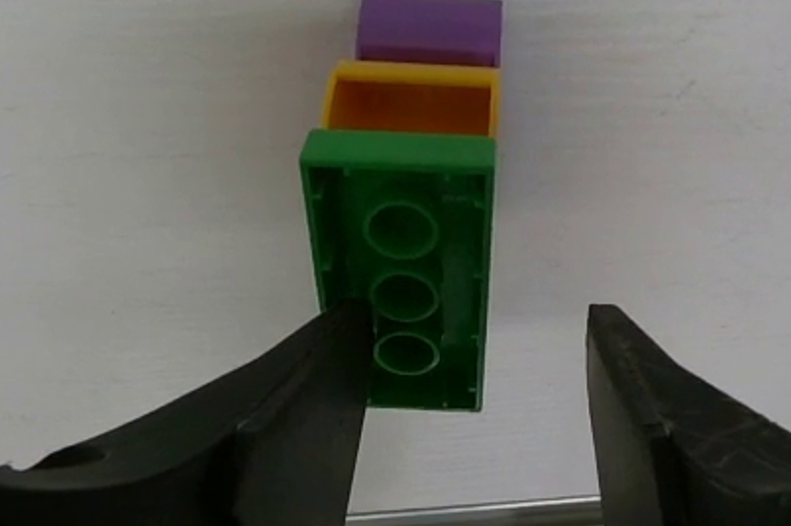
To reach the green brick located at (397, 205), the hand has to go left.
The depth of the purple brick located at (403, 28) is 16.8 cm.
The range from the camera to the green brick located at (397, 205) is 12.8 cm.
The lateral shift required before the jaws line up with the purple brick located at (403, 28) is 1.7 cm to the left.
